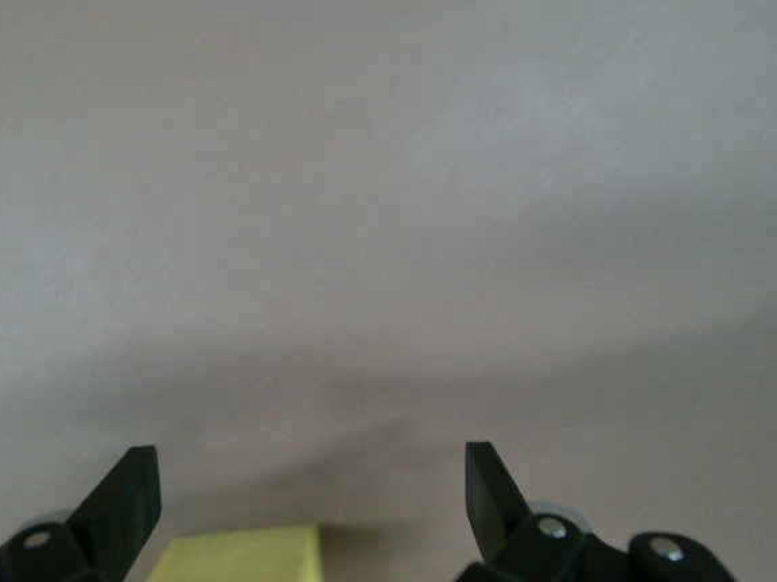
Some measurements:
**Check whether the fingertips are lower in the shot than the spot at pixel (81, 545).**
No.

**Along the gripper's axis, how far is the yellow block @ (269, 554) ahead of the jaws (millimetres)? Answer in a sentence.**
In the pointing direction, the distance still to close between the jaws and the yellow block @ (269, 554) is 40 mm.

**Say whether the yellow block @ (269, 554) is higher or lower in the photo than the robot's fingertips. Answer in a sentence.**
The yellow block @ (269, 554) is lower in the photo.

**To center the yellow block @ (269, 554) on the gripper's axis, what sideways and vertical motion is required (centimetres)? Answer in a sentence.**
Aligning the claw with the yellow block @ (269, 554) in the gripper frame takes 2.1 cm to the left and 6.5 cm down.

